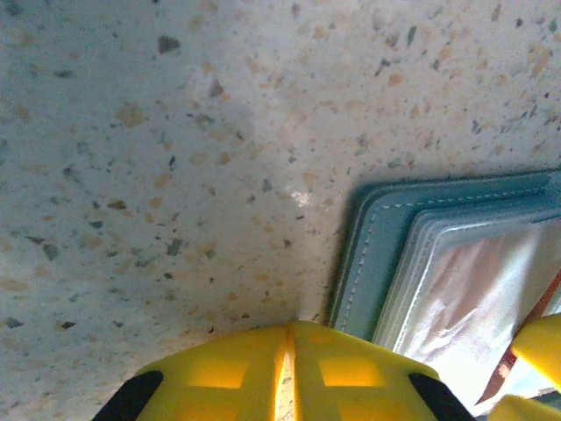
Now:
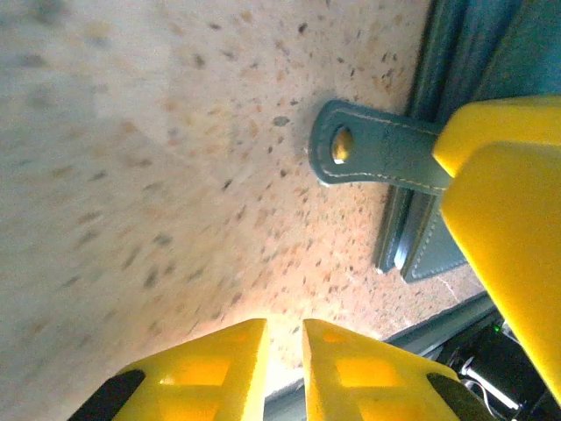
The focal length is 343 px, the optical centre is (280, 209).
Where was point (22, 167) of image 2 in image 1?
[160, 334]
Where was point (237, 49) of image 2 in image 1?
[320, 225]
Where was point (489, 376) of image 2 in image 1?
out of view
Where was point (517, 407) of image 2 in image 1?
out of view
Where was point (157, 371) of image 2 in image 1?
on the gripper
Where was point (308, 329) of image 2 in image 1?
on the gripper
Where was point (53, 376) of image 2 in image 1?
out of view
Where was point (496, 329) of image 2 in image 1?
out of view
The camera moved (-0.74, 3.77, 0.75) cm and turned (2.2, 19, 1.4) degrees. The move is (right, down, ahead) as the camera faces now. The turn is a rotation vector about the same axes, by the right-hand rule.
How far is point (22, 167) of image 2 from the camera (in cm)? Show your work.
In image 1: (160, 334)
Lens distortion: small
Without the rotation = (160, 334) rotated by (-2.2, -19, -1.4) degrees = (10, 382)
Disparity in y = 382 - 167 = 215 px
Pixels from centre = 382 - 209 = 173 px
Depth = (focal length * move down - pixels from centre * move ahead) / disparity = (343 * 3.77 - 173 * 0.75) / 215 = (1293.11 - 129.75) / 215 = 1163.36 / 215 = 5.4 cm
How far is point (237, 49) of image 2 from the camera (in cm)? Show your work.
In image 1: (320, 225)
Lens distortion: small
Without the rotation = (320, 225) rotated by (-2.2, -19, -1.4) degrees = (205, 239)
Disparity in y = 239 - 49 = 190 px
Pixels from centre = 239 - 209 = 30 px
Depth = (focal length * move down - pixels from centre * move ahead) / disparity = (343 * 3.77 - 30 * 0.75) / 190 = (1293.11 - 22.5) / 190 = 1270.61 / 190 = 6.7 cm
